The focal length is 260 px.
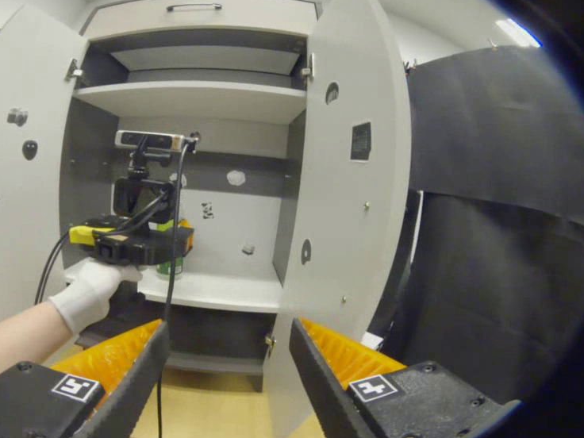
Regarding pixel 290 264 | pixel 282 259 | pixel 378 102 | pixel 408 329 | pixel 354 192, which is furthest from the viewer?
pixel 408 329

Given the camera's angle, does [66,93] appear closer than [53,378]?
No

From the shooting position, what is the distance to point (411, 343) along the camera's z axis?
899mm

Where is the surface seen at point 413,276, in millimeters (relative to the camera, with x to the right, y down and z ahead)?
(562, 278, 1030)

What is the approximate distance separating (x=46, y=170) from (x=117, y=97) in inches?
9.33

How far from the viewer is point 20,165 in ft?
0.675

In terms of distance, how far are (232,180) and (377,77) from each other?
558 millimetres

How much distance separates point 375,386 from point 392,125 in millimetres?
195

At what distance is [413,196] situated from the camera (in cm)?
105.8

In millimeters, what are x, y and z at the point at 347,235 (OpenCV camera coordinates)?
(59, 18, 259)

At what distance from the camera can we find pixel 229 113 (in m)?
0.594

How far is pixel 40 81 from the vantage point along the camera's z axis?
0.190m

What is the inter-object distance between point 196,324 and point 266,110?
2.180 ft

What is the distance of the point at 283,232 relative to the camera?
0.646 metres

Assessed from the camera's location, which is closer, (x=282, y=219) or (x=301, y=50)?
(x=301, y=50)

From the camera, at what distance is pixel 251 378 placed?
580 millimetres

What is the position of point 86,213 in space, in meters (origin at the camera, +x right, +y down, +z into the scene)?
(-0.478, -0.018, 0.456)

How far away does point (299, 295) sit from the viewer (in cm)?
38.5

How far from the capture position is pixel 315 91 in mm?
383

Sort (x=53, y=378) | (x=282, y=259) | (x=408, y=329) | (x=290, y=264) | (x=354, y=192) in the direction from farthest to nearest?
(x=408, y=329) → (x=282, y=259) → (x=290, y=264) → (x=354, y=192) → (x=53, y=378)

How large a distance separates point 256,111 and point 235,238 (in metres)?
0.404

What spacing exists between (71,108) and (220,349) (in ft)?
2.410

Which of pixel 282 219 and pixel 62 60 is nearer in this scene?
pixel 62 60
